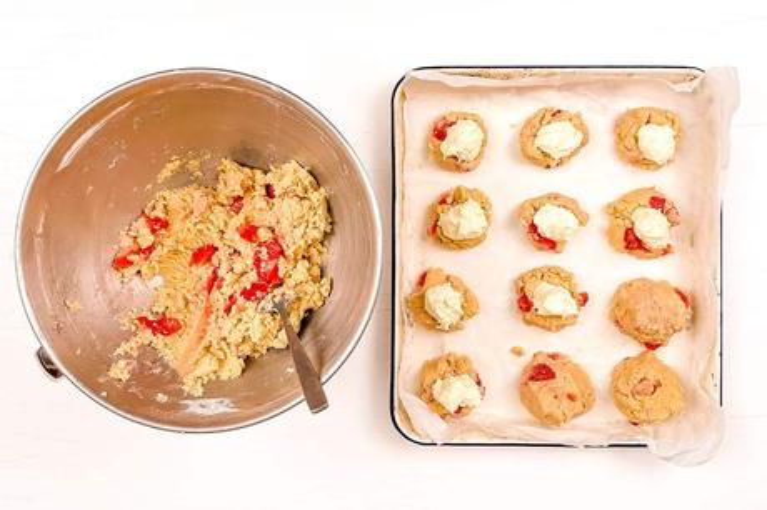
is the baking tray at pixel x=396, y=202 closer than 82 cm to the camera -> no
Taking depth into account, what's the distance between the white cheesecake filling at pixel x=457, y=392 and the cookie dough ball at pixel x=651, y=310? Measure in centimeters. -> 14.9 cm
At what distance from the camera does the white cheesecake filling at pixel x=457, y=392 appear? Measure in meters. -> 1.055 m
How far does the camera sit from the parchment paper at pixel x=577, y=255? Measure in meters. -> 1.092 m
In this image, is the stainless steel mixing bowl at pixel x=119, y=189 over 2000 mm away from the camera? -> no
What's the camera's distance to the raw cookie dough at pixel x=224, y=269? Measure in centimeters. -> 103.5 cm
